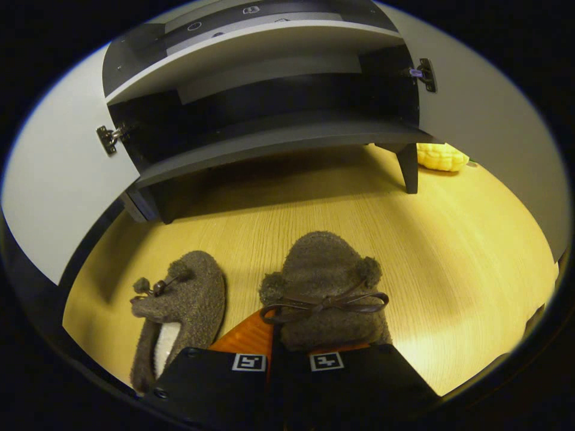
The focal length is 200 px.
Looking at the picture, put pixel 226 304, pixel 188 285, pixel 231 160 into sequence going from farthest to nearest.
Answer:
pixel 231 160 > pixel 226 304 > pixel 188 285

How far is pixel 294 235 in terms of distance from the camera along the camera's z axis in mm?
264

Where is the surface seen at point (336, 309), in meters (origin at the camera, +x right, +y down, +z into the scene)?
(0.028, 0.061, 0.094)

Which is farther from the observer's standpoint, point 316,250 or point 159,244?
point 159,244

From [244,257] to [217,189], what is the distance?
0.232m

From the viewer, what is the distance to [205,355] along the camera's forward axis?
5.8 centimetres

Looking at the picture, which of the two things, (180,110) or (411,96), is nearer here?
(411,96)

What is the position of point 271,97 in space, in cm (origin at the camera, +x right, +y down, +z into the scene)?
(-4.1, -34.9, 41.2)

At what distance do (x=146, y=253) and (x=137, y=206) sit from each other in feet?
0.475

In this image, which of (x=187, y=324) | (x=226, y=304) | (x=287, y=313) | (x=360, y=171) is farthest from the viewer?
(x=360, y=171)

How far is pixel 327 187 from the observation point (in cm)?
34.2

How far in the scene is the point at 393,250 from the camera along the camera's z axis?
0.215 metres

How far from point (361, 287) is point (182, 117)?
0.571 metres

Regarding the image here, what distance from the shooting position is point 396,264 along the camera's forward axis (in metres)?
0.199

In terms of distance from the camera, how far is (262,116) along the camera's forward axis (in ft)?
1.446

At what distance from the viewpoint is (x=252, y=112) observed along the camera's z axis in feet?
1.440

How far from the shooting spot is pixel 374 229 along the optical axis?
248mm

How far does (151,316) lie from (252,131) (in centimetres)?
32.4

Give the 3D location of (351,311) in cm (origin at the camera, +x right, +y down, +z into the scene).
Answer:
(3.7, 6.1, 9.2)

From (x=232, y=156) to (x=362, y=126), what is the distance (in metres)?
0.187

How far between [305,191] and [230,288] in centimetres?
22.4

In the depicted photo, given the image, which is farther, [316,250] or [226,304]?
[226,304]

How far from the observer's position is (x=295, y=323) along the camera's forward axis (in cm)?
9.1
